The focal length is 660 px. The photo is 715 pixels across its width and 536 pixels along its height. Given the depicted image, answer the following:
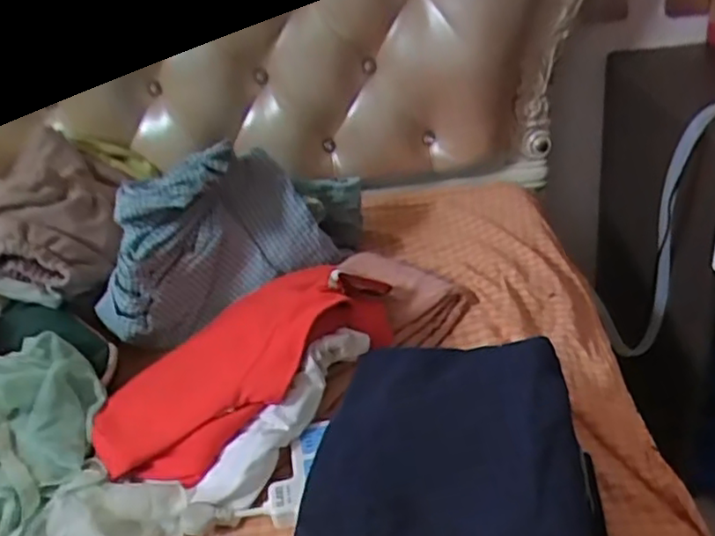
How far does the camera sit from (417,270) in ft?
3.177

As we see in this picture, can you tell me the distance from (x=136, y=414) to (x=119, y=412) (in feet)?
0.083

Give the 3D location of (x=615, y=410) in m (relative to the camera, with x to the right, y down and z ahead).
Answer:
(0.301, 0.167, 0.739)

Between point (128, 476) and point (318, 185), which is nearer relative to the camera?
point (128, 476)

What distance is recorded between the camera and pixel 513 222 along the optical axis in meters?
1.097

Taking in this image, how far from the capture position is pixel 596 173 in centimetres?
144.8

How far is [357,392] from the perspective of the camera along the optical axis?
602 mm

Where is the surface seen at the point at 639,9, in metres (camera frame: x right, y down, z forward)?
(0.563, -0.518, 1.274)

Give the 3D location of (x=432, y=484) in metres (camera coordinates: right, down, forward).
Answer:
(0.057, 0.164, 0.491)

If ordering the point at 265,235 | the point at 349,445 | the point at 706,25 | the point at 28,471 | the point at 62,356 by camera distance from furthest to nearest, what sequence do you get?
1. the point at 706,25
2. the point at 265,235
3. the point at 62,356
4. the point at 28,471
5. the point at 349,445

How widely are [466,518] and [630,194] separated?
49.97 inches

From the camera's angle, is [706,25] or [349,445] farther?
[706,25]

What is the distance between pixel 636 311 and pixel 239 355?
4.102ft

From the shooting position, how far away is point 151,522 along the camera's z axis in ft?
2.195

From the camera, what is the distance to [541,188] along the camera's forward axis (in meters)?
1.289

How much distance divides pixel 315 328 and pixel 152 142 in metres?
0.546

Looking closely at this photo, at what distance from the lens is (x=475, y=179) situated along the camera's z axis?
127.1 centimetres

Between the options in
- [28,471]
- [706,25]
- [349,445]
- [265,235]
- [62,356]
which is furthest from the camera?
[706,25]

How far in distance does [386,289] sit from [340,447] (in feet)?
1.218

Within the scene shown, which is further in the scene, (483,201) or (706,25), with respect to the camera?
(706,25)

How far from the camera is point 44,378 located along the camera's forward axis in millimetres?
791

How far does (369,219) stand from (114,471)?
0.570 m

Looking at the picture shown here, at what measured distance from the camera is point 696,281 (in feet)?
3.214
